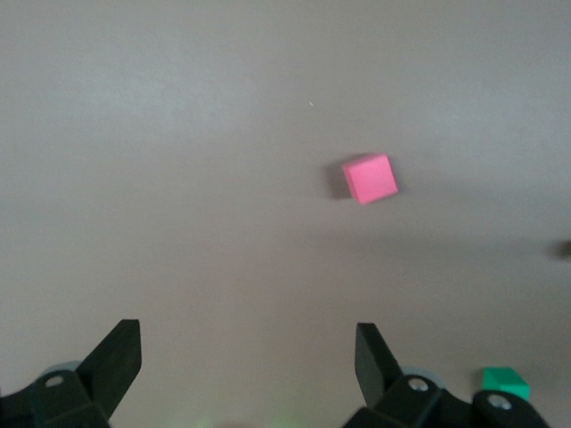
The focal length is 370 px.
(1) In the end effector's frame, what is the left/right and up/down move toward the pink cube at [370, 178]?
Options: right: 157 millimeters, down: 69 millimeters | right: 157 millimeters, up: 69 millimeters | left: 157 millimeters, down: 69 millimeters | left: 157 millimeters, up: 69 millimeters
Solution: right: 157 millimeters, up: 69 millimeters
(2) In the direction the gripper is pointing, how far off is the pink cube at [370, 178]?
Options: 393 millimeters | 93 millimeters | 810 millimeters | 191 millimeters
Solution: 393 millimeters
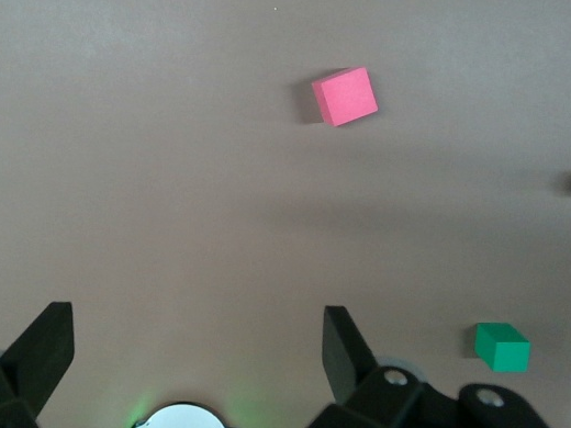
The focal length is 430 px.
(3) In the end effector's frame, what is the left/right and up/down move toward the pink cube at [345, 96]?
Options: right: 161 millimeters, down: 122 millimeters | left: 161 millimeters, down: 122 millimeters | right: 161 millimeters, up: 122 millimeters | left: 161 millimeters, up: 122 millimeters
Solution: right: 161 millimeters, up: 122 millimeters
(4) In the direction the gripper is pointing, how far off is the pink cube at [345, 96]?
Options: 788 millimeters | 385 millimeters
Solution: 385 millimeters
